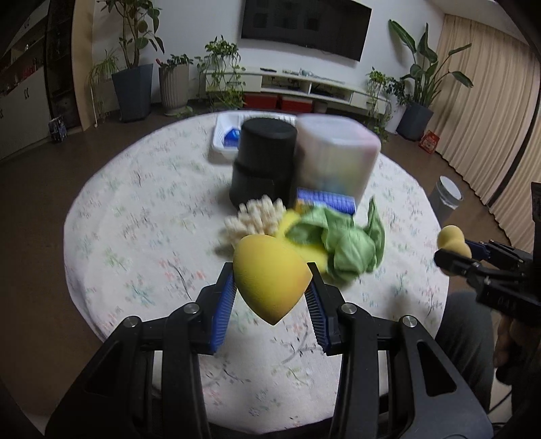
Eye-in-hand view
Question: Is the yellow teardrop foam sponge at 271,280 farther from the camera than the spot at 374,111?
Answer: No

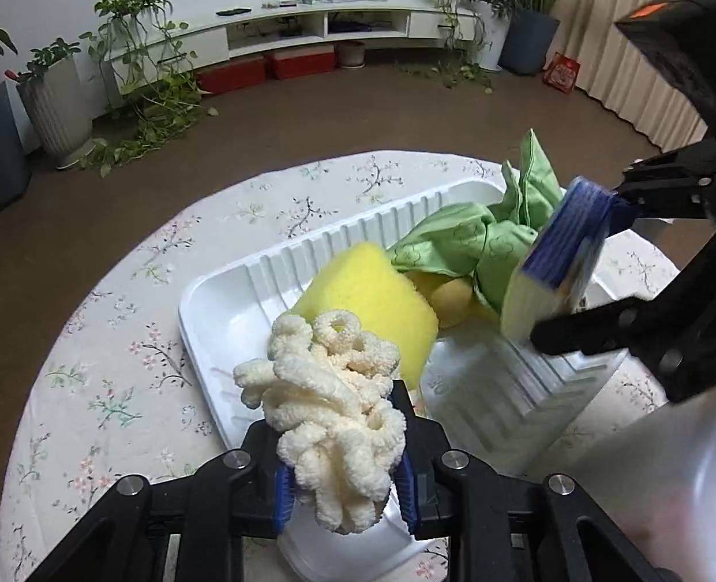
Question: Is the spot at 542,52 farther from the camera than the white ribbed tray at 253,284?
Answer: Yes

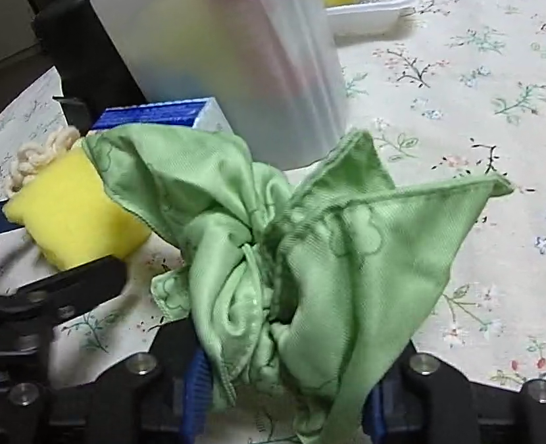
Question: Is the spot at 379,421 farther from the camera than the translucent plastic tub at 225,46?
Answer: No

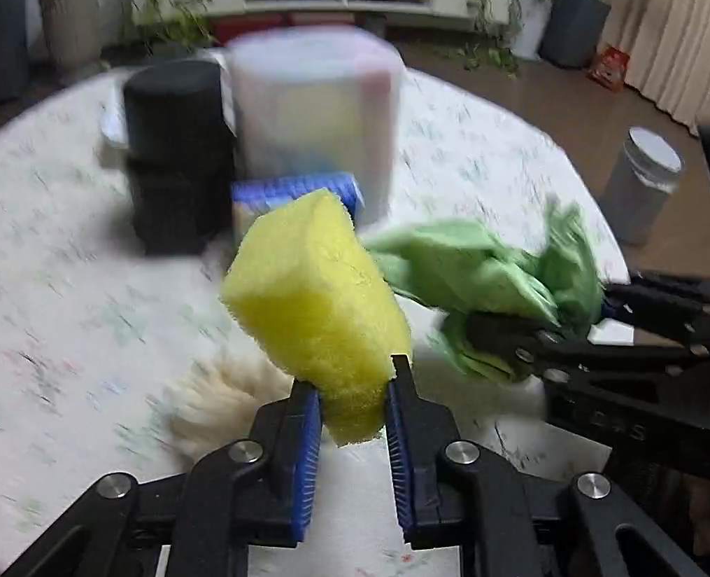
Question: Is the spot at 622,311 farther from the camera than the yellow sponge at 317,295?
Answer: Yes

